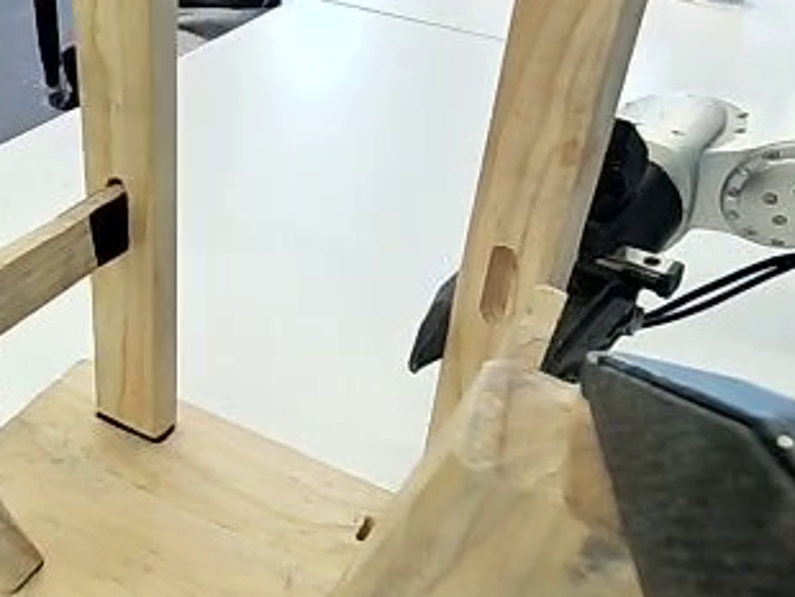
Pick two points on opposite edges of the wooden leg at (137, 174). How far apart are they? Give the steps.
True size ≈ 3.2 cm
Edge pixels: (85, 174), (175, 174)
Apparent size = 175 − 85 = 90 px
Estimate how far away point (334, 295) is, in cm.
49.7
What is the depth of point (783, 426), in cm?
6.6
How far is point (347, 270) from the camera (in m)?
0.519
